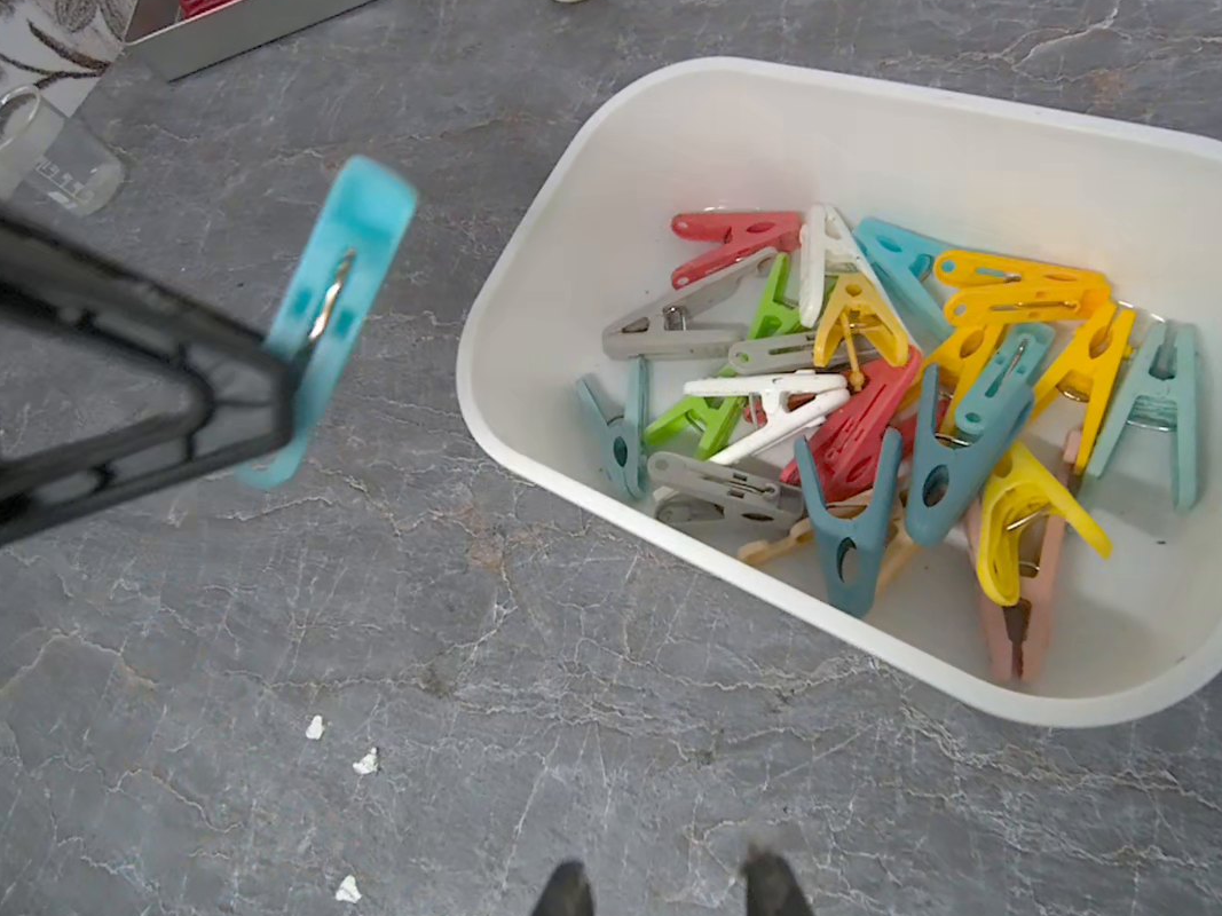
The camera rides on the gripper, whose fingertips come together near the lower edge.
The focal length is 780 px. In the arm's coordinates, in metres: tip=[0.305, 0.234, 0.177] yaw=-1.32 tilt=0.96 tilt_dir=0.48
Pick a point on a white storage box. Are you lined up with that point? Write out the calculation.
White storage box: pixel (1159, 207)
Spot straight below the gripper: (826, 898)
Error right in the image: about 0.122 m
Error up in the image: about 0.174 m
Image right, in the arm's axes = (cos(yaw), sin(yaw)) = (cos(-1.32), sin(-1.32)) = (0.248, -0.969)
Image up, in the arm's axes = (-sin(yaw), cos(yaw)) = (0.969, 0.248)
Move = error right * image right + error up * image up = 0.122 * (0.248, -0.969) + 0.174 * (0.969, 0.248) = (0.199, -0.075) m
Goal = tip + move = (0.305, 0.234) + (0.199, -0.075) = (0.504, 0.159) m
Length of the move = sqrt(0.199^2 + (-0.075)^2) = 0.213 m
Lined up (within 0.02 m)? 0.213 >= 0.02, so no
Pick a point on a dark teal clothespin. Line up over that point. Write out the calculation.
Dark teal clothespin: pixel (838, 536)
Spot straight below the gripper: (826, 898)
Error right in the image: about 0.017 m
Error up in the image: about 0.095 m
Image right, in the arm's axes = (cos(yaw), sin(yaw)) = (cos(-1.32), sin(-1.32)) = (0.248, -0.969)
Image up, in the arm's axes = (-sin(yaw), cos(yaw)) = (0.969, 0.248)
Move = error right * image right + error up * image up = 0.017 * (0.248, -0.969) + 0.095 * (0.969, 0.248) = (0.096, 0.007) m
Goal = tip + move = (0.305, 0.234) + (0.096, 0.007) = (0.401, 0.241) m
Length of the move = sqrt(0.096^2 + 0.007^2) = 0.096 m
Already lined up (within 0.02 m)? 0.096 >= 0.02, so no
